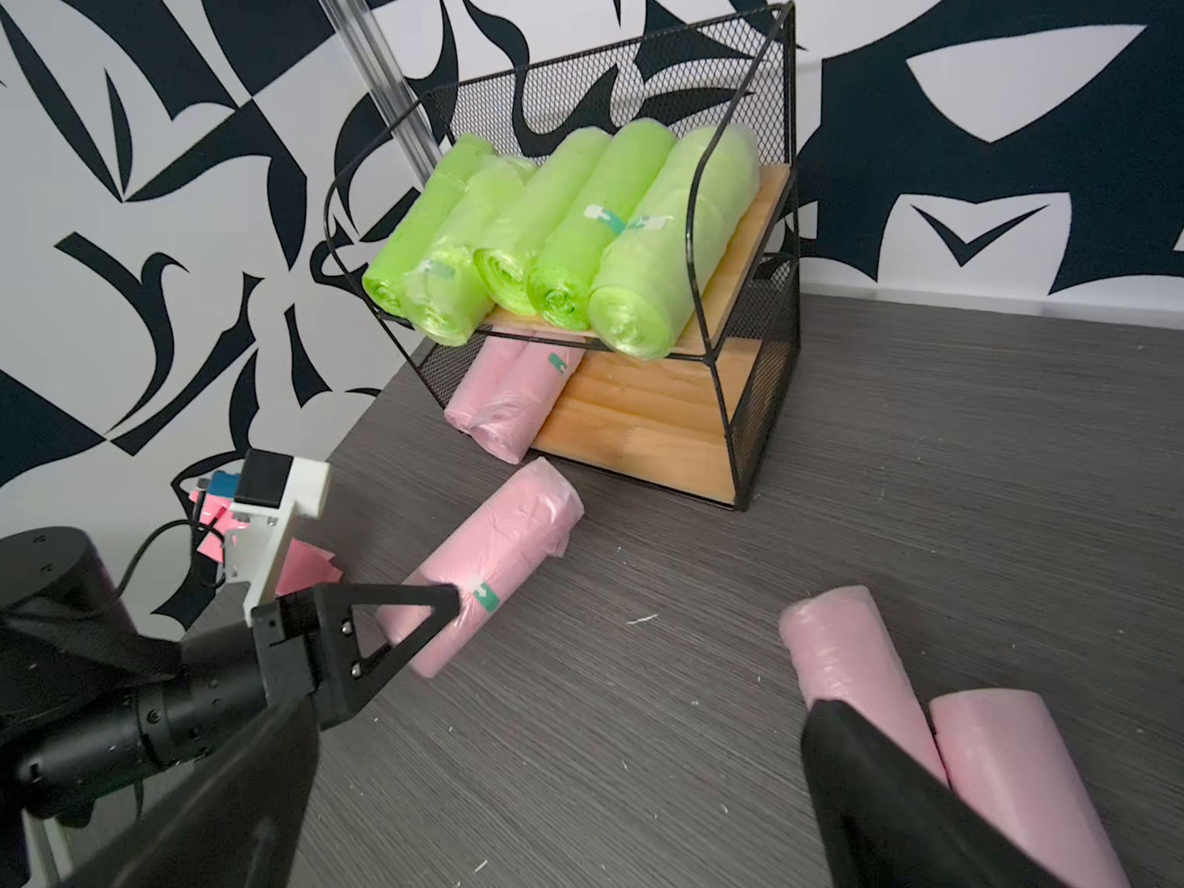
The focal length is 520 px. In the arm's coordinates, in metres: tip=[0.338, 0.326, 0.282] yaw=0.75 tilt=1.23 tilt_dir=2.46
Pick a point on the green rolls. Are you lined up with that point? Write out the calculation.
Green rolls: at (562, 235)
Where the gripper would land if it went straight down: (754, 869)
Gap right in the picture ≈ -0.022 m
Gap up in the picture ≈ 0.253 m
Picture right, in the arm's axes = (cos(yaw), sin(yaw)) = (cos(0.75), sin(0.75)) = (0.732, 0.682)
Picture up, in the arm's axes = (-sin(yaw), cos(yaw)) = (-0.682, 0.732)
Move = gap right × picture right + gap up × picture up = -0.022 × (0.732, 0.682) + 0.253 × (-0.682, 0.732) = (-0.189, 0.170) m
New position = tip + move = (0.338, 0.326) + (-0.189, 0.170) = (0.149, 0.496) m
Distance to move = √((-0.189)² + 0.170²) = 0.254 m
Lined up (within 0.02 m)? 0.254 ≥ 0.02, so no
